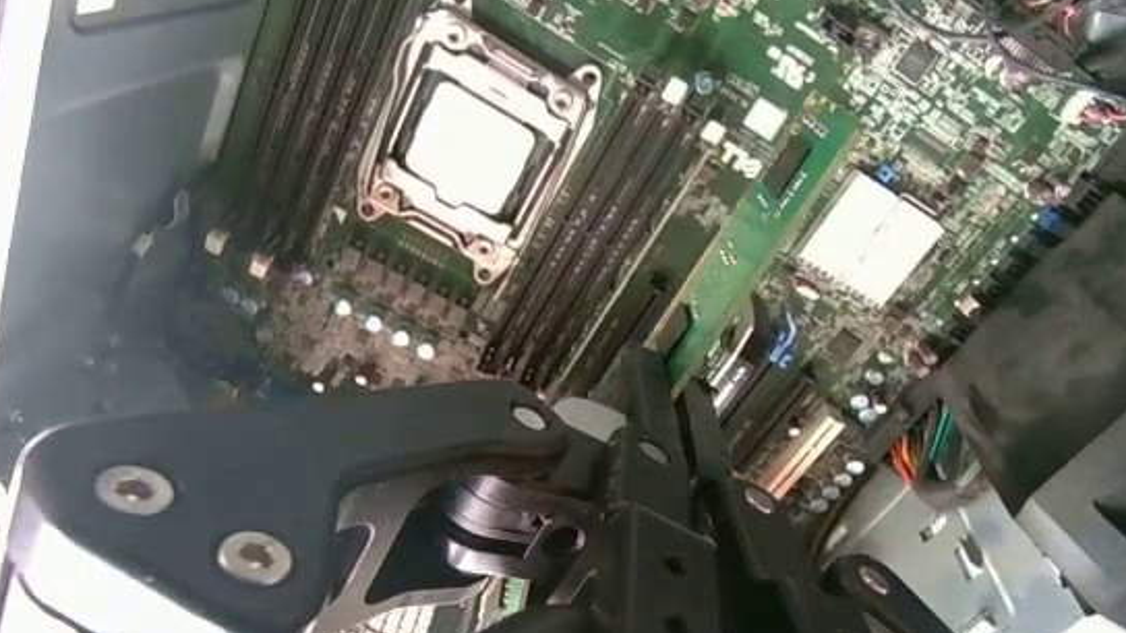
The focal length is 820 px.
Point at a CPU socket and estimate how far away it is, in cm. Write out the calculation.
Location: (483, 131)
Edge pixels: (418, 226), (518, 52)
Span in the image = √((518 - 418)² + (226 - 52)²) = 201 px
Physical span ≈ 8.1 cm
Distance from the camera = focal length · physical span / span in the image = 820 · 8.1 / 201 = 33.0 cm
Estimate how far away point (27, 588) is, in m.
0.072
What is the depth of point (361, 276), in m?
0.365
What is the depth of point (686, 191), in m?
0.336
